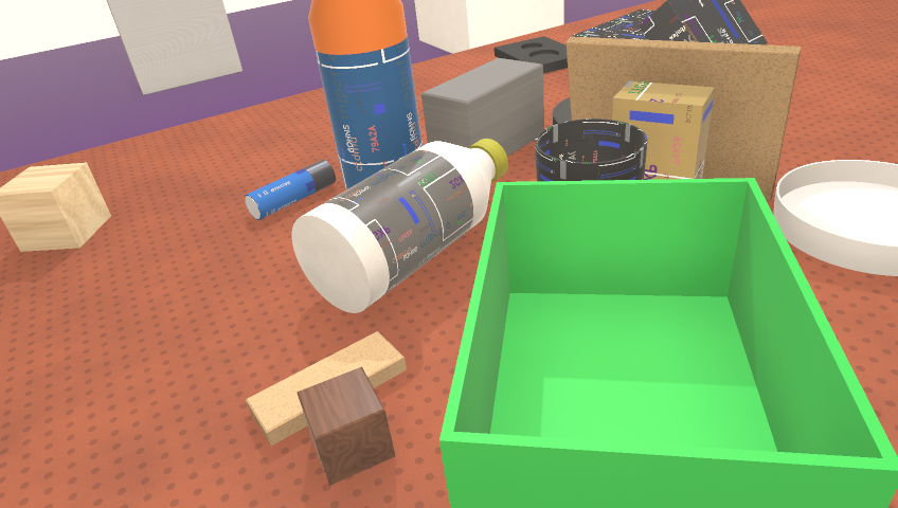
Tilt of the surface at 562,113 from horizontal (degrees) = 0
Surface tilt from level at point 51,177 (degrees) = 0
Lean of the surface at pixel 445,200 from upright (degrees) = 27
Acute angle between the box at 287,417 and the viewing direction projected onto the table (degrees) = 58
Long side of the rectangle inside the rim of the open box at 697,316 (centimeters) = 16
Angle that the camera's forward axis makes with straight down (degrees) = 57
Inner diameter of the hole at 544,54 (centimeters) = 3
